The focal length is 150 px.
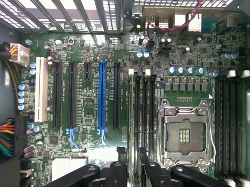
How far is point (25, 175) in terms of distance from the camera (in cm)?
20.7

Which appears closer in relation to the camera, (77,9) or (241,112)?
(77,9)

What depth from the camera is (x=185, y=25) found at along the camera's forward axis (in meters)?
0.197

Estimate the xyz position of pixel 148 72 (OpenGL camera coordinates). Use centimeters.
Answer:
(3.1, 3.0, -20.2)

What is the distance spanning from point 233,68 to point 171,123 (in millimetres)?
121

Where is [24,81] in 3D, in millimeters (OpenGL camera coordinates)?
(-143, 20, -216)

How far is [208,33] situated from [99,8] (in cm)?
16.4

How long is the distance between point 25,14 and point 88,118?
0.148 meters

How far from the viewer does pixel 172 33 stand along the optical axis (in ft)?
0.727

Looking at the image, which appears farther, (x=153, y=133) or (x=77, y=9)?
(x=153, y=133)

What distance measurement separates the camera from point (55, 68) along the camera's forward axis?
0.210m

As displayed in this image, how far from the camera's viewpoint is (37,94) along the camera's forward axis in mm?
203

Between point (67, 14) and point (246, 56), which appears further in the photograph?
point (246, 56)

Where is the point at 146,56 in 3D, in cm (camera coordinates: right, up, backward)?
(3.1, 5.4, -21.5)

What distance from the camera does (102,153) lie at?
21.7 centimetres

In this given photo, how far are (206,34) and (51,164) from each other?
0.966 ft

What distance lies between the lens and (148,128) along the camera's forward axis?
0.717 ft

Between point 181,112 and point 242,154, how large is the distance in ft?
0.359

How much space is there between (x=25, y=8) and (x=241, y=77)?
0.283 meters

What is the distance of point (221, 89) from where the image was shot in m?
0.222

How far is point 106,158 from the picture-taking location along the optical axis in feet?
0.711
